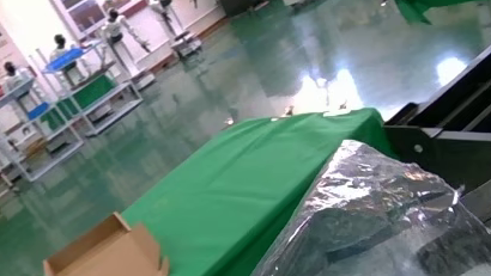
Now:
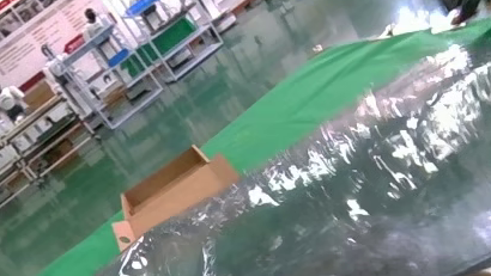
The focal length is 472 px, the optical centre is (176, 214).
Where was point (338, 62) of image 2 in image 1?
[246, 137]
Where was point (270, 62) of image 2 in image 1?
[187, 119]
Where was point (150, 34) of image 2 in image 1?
[70, 89]
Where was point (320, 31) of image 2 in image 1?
[233, 92]
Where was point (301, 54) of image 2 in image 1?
[216, 112]
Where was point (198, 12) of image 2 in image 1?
[117, 70]
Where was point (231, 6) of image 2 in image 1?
[150, 65]
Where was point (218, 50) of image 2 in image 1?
[138, 106]
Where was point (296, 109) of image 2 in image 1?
[210, 179]
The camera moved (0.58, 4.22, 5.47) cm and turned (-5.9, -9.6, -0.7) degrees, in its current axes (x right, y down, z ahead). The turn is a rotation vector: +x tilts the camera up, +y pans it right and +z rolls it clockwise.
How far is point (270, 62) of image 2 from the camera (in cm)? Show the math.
In image 1: (187, 119)
Lens distortion: small
Corrected for the turn = (187, 119) rotated by (5.9, 9.6, 0.7) degrees = (270, 65)
Parallax in y = 65 - 62 = 3 px, too small to triangulate
Depth by eye ≈ 490.1 cm
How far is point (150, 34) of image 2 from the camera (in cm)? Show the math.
In image 1: (70, 89)
Lens distortion: small
Corrected for the turn = (70, 89) rotated by (5.9, 9.6, 0.7) degrees = (151, 38)
Parallax in y = 38 - 34 = 4 px, too small to triangulate
Depth by eye ≈ 668.1 cm
